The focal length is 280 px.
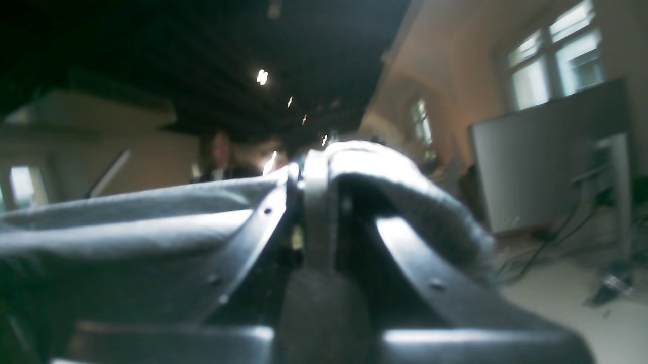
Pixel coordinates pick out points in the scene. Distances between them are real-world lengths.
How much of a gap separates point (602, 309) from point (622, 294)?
7.6 centimetres

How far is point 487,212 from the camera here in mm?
936

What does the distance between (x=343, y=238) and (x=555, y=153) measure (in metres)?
1.122

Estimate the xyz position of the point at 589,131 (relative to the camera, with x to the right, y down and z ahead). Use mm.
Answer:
(866, -166, 895)

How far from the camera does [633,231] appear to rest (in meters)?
0.841

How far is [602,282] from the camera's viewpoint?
27.52 inches

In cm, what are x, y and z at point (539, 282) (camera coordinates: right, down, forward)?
(60.6, 28.2, 77.6)

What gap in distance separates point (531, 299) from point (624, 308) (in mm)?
175

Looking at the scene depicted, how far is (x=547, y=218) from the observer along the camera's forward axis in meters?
0.944

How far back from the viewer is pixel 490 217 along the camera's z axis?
3.072 feet

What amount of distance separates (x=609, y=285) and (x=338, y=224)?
0.954 metres

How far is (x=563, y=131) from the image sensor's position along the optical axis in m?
0.900

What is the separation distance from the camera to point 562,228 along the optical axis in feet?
3.211

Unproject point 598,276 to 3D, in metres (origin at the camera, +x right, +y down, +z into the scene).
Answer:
(0.729, 0.250, 0.727)

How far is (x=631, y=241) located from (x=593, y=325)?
42.5 cm

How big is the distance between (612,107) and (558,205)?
0.353m

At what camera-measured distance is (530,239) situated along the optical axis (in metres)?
1.021

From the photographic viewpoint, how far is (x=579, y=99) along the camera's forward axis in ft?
2.914
